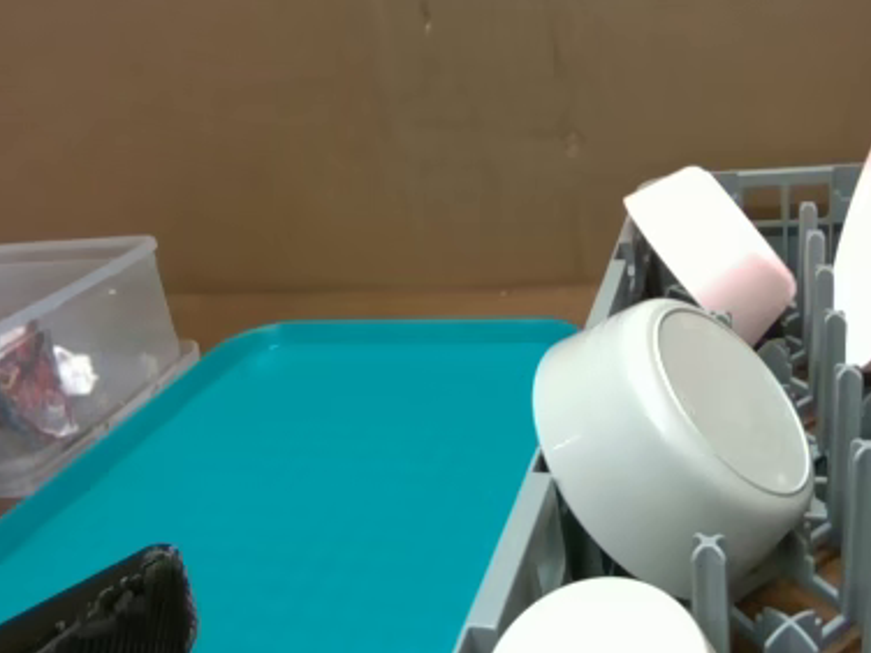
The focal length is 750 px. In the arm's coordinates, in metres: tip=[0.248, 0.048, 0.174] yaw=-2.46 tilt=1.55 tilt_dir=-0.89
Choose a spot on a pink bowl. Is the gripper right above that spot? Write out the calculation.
Pink bowl: pixel (716, 253)
Spot straight below the gripper: below the picture
Error right in the picture ~ 0.080 m
Error up in the picture ~ 0.308 m
Picture right, in the arm's axes = (cos(yaw), sin(yaw)) = (cos(-2.46), sin(-2.46)) = (-0.777, -0.630)
Picture up, in the arm's axes = (-sin(yaw), cos(yaw)) = (0.630, -0.777)
Move = error right * picture right + error up * picture up = 0.080 * (-0.777, -0.630) + 0.308 * (0.630, -0.777) = (0.132, -0.290) m
Goal = tip + move = (0.248, 0.048) + (0.132, -0.290) = (0.380, -0.242) m
Length of the move = sqrt(0.132**2 + (-0.290)**2) = 0.319 m
Lined up (within 0.02 m)? 0.319 >= 0.02, so no
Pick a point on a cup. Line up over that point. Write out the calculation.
Cup: pixel (663, 411)
Spot straight below the gripper: below the picture
Error right in the picture ~ 0.030 m
Error up in the picture ~ 0.142 m
Picture right, in the arm's axes = (cos(yaw), sin(yaw)) = (cos(-2.46), sin(-2.46)) = (-0.777, -0.630)
Picture up, in the arm's axes = (-sin(yaw), cos(yaw)) = (0.630, -0.777)
Move = error right * picture right + error up * picture up = 0.030 * (-0.777, -0.630) + 0.142 * (0.630, -0.777) = (0.066, -0.129) m
Goal = tip + move = (0.248, 0.048) + (0.066, -0.129) = (0.314, -0.081) m
Length of the move = sqrt(0.066**2 + (-0.129)**2) = 0.145 m
Lined up before the move (within 0.02 m)? 0.145 >= 0.02, so no
